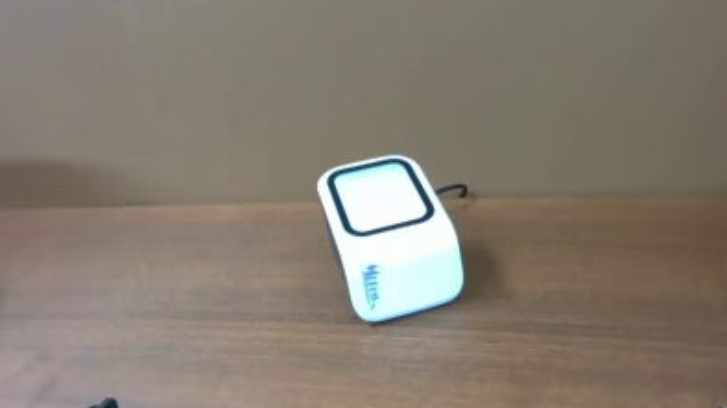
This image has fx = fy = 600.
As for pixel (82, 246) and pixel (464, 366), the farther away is pixel (82, 246).
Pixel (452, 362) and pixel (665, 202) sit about 29.8 cm from each other.
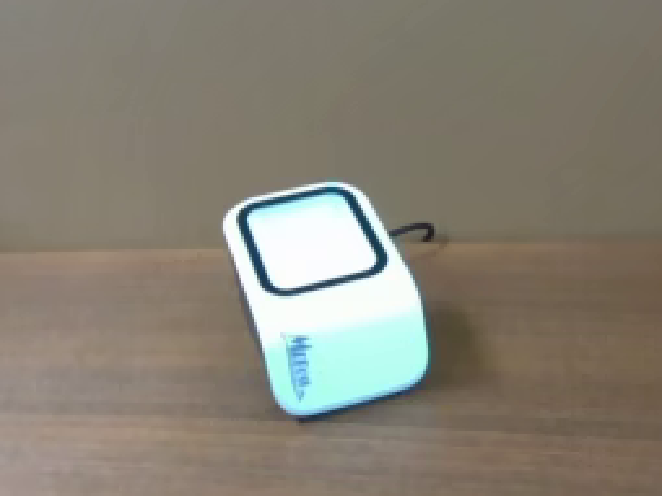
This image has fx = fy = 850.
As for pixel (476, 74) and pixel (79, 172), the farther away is pixel (79, 172).
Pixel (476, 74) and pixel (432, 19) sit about 4.7 cm from each other.
